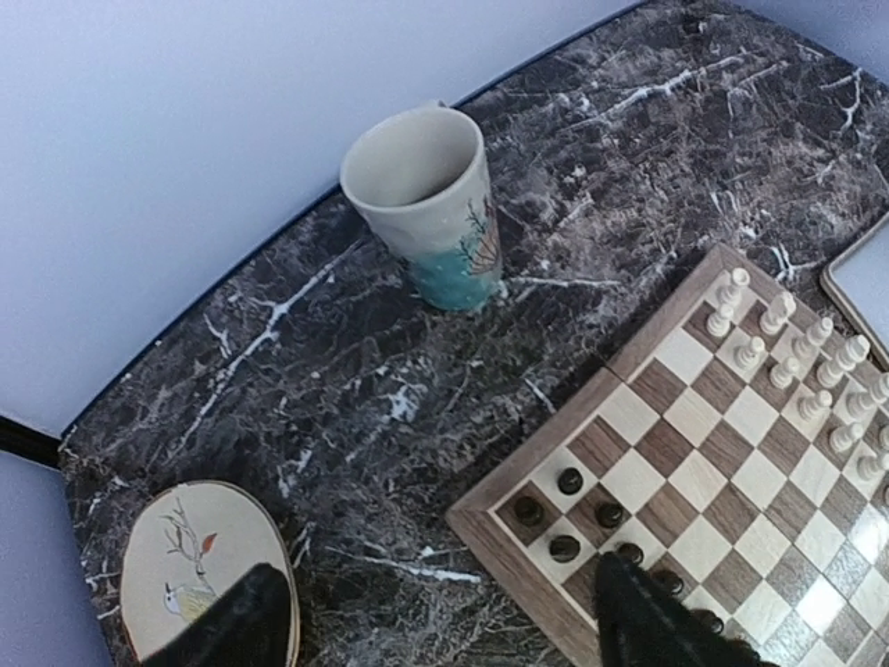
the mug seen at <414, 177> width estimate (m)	0.077
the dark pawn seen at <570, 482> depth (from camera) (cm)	26.8
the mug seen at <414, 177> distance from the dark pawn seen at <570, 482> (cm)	23.1
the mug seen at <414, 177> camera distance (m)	0.331
